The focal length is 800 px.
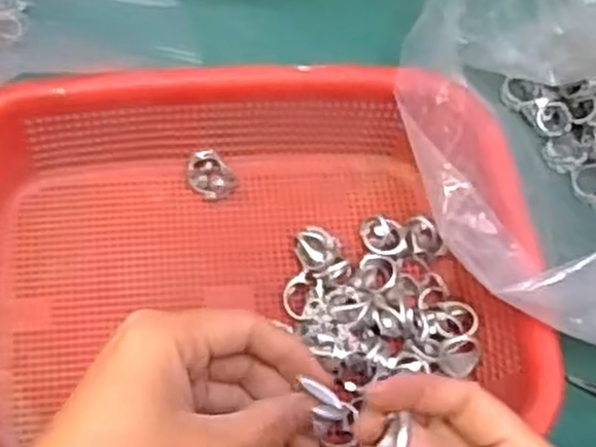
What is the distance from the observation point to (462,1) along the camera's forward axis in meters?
0.453

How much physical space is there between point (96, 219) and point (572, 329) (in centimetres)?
25.2

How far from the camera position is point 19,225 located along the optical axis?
0.434m

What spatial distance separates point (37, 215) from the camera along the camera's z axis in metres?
0.438

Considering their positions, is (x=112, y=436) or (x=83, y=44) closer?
(x=112, y=436)

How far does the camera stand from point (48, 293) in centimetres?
42.9

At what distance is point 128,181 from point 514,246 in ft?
0.692

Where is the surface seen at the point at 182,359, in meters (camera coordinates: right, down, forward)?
(-0.039, 0.046, 0.272)

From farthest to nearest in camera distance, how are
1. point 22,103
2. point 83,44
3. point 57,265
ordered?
point 83,44 → point 57,265 → point 22,103

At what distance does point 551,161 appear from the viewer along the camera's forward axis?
503 millimetres

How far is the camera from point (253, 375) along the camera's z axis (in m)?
0.305

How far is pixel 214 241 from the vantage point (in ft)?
1.473

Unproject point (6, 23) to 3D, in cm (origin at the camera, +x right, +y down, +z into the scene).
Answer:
(-17.8, -12.3, 47.5)

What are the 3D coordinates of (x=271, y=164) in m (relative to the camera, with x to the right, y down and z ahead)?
(-0.016, -0.035, 0.473)

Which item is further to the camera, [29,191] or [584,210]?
[584,210]

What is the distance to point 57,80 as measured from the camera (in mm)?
392

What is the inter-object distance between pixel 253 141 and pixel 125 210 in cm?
8.6

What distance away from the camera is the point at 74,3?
1.614ft

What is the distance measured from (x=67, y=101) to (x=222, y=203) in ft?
0.354

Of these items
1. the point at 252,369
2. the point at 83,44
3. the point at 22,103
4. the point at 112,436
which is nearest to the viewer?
the point at 112,436

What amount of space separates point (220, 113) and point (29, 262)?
136 mm

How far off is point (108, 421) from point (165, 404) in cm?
1.9
